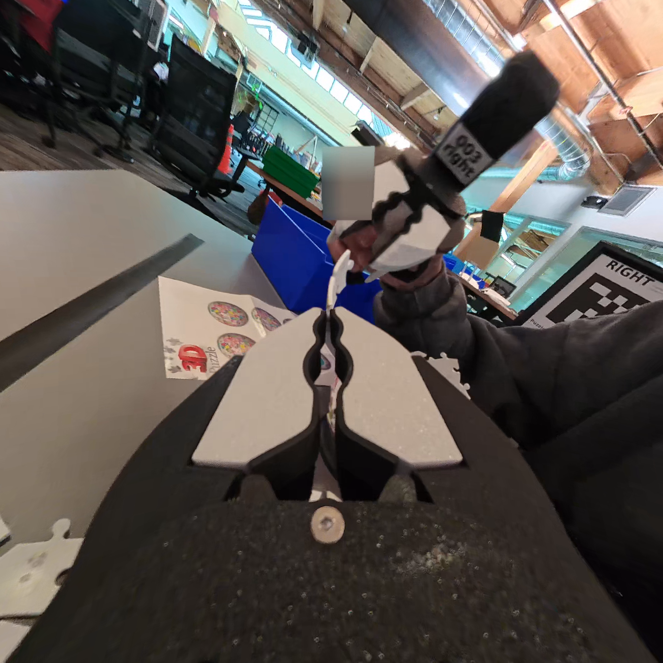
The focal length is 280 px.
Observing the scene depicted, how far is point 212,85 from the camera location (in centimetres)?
157.9

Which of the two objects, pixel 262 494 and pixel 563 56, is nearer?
pixel 262 494

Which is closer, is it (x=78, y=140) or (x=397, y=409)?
(x=397, y=409)

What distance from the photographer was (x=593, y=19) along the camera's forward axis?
2.710m

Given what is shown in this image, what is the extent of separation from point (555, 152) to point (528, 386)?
469.8 centimetres

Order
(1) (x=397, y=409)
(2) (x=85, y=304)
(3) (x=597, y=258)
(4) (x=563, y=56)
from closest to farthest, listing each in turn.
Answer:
1. (1) (x=397, y=409)
2. (2) (x=85, y=304)
3. (3) (x=597, y=258)
4. (4) (x=563, y=56)

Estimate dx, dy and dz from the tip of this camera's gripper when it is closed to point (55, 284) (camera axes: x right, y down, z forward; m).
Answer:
(-0.214, -0.027, 0.074)

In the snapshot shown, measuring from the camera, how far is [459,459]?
0.208ft

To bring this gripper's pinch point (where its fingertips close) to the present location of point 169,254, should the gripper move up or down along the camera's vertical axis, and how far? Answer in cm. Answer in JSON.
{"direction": "up", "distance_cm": 8.6}

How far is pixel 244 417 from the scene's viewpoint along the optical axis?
2.89 inches

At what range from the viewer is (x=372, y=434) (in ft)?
0.226

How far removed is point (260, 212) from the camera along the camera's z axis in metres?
2.477

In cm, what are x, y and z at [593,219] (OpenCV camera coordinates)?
(373.3, -160.2, 396.5)

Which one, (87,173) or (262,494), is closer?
(262,494)

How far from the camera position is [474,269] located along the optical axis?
2745 mm

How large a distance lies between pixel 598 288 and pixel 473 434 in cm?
91.4

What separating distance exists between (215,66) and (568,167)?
4173 mm

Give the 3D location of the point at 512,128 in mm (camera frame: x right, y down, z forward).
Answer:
(126, -141, 193)

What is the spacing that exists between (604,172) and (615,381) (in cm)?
528.2

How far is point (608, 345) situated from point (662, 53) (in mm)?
4441

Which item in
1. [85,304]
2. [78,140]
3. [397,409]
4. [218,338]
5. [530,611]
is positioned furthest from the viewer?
[78,140]

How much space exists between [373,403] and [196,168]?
7.248ft

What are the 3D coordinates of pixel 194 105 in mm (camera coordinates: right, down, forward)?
(-831, -1369, 1685)

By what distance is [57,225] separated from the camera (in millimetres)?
272

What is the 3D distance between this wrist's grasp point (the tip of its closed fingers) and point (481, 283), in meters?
2.957

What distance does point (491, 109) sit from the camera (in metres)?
0.193

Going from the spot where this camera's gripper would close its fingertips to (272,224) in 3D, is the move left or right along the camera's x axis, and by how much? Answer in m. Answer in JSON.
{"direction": "left", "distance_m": 0.099}
